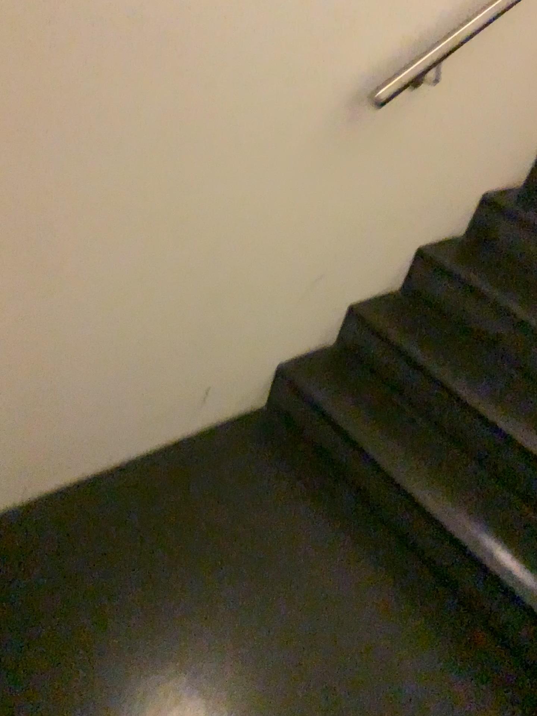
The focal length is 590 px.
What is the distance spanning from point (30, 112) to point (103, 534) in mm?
984

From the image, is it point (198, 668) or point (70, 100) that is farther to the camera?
point (198, 668)

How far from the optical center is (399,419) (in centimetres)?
177

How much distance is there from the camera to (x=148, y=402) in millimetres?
1603

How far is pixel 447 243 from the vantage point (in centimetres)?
208

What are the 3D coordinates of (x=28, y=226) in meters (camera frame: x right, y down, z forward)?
(-0.42, -0.22, 1.05)

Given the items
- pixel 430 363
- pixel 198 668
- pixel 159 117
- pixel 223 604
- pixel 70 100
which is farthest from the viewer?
pixel 430 363

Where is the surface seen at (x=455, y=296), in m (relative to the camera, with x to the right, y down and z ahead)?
(0.63, -0.18, 1.98)

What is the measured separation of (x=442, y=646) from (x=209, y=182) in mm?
1212

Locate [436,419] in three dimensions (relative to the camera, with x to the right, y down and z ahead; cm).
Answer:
(50, 21, 177)

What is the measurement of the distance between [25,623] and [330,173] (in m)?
1.24

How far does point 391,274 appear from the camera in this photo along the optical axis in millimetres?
2008

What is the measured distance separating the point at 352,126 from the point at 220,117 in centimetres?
40

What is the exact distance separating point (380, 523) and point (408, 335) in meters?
0.57

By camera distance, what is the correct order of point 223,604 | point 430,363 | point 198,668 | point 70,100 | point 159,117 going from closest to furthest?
1. point 70,100
2. point 159,117
3. point 198,668
4. point 223,604
5. point 430,363

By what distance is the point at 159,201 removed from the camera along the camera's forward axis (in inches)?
47.3

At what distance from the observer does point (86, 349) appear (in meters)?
1.34

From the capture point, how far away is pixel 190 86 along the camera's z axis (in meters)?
1.09

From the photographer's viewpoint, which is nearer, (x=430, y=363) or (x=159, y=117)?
(x=159, y=117)

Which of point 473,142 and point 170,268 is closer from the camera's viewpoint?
point 170,268

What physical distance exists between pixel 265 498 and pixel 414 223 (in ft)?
3.20

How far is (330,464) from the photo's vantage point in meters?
1.81

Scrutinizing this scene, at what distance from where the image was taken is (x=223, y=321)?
159 cm
